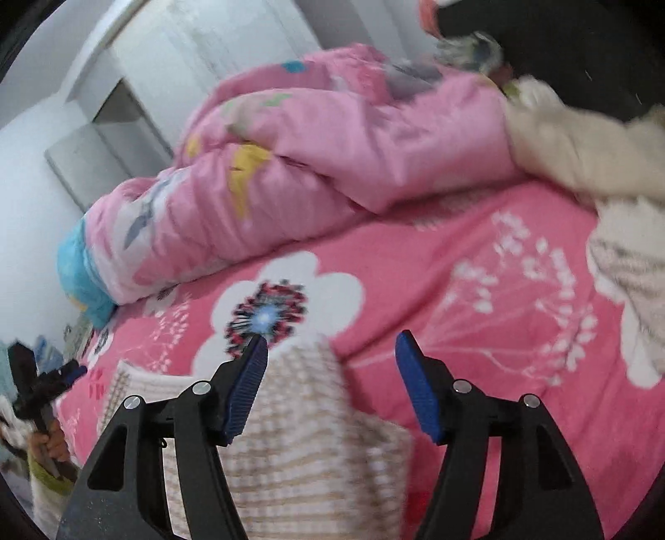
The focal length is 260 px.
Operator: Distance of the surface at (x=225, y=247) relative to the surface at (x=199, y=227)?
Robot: 5.9 cm.
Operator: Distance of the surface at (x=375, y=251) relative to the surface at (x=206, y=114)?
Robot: 48.8 cm.
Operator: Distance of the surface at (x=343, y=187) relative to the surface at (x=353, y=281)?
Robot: 12.8 cm.
